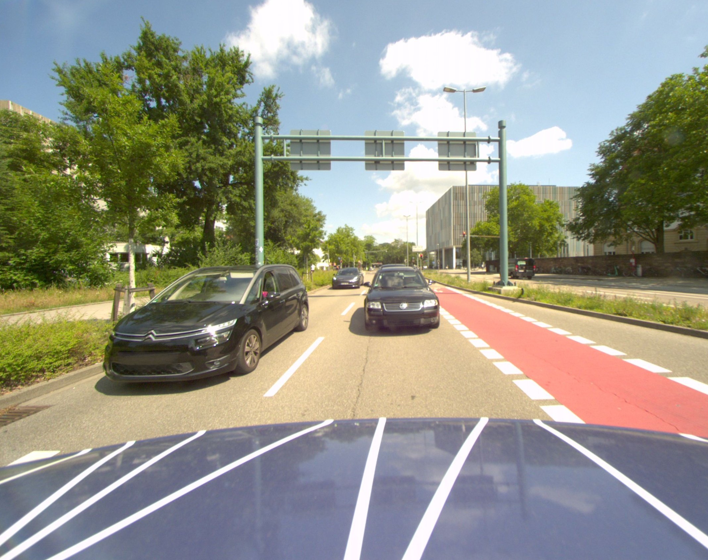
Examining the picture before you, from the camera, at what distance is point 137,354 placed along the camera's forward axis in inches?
153

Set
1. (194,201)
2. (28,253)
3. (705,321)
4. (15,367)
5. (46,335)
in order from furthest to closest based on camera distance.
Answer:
(194,201), (28,253), (705,321), (46,335), (15,367)

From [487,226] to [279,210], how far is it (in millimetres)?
33012

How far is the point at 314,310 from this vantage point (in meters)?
11.5

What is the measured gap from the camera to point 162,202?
724cm

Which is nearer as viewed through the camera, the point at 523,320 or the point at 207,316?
the point at 207,316

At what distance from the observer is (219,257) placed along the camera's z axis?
2461 cm

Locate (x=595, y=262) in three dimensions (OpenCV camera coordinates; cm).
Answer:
(2775, -198, 3187)

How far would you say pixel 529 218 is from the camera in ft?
149

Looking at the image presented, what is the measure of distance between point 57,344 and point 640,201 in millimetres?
31740

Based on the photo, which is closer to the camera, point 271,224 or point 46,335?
point 46,335

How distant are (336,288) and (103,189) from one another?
14.6 metres

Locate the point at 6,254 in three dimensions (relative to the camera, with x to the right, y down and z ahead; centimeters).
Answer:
(-1422, -109, 1391)

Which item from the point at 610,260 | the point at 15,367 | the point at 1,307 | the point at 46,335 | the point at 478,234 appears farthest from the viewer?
the point at 478,234

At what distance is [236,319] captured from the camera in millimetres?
4606

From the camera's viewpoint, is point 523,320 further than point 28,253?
No

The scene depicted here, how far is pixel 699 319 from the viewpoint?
240 inches

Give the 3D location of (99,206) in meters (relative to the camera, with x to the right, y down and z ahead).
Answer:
(-5.08, -1.49, 6.56)

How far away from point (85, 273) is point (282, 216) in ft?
70.7

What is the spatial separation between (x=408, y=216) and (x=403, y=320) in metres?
73.3

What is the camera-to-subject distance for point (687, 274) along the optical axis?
2278 centimetres

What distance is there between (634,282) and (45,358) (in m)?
32.6

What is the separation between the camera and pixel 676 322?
5.34m
